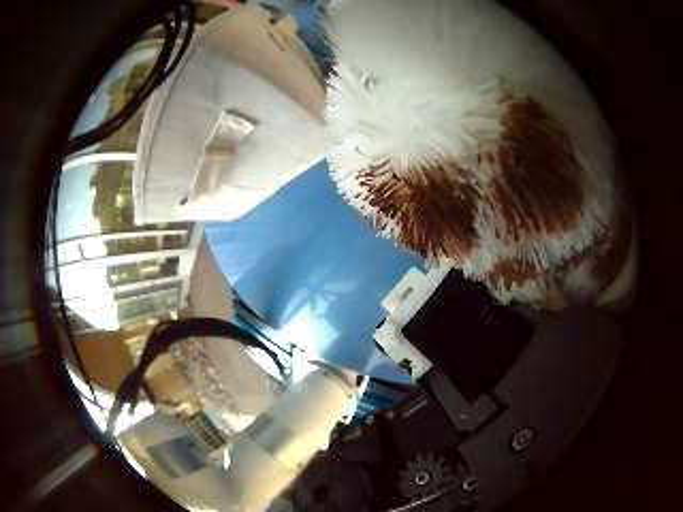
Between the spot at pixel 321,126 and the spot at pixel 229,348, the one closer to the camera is the spot at pixel 321,126.
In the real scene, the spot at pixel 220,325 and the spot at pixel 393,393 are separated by 11.7 inches, point to point.
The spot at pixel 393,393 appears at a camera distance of 7.5 inches.
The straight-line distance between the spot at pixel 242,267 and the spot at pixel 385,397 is 12.6 inches.
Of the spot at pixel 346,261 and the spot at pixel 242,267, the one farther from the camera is the spot at pixel 242,267.
